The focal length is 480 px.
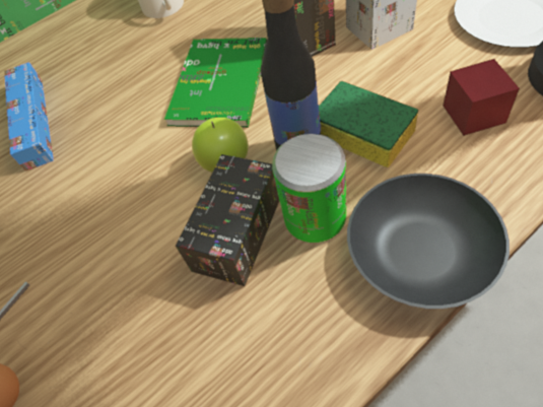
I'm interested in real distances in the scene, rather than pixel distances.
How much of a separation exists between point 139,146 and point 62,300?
236mm

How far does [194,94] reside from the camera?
2.298 ft

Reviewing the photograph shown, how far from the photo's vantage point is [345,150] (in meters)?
0.620

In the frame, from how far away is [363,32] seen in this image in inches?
28.35

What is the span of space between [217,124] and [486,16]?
454 millimetres

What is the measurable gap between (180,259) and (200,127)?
0.540ft

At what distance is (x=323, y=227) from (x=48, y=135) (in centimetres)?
44.6

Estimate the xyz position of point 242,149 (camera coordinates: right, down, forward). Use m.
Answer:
(-0.036, -0.067, 0.591)

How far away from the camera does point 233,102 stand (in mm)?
680

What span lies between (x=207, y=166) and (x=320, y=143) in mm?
168

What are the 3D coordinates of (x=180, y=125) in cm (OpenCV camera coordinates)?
(-13.1, -11.2, 68.8)

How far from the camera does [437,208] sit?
0.541m

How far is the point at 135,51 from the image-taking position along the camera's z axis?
804 mm

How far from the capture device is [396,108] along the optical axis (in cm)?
59.7

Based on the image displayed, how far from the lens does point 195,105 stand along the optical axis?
68.8 centimetres

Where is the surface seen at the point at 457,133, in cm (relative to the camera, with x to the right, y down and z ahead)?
(23.8, -9.0, 61.0)

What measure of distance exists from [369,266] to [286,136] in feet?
0.595

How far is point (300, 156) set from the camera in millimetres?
482
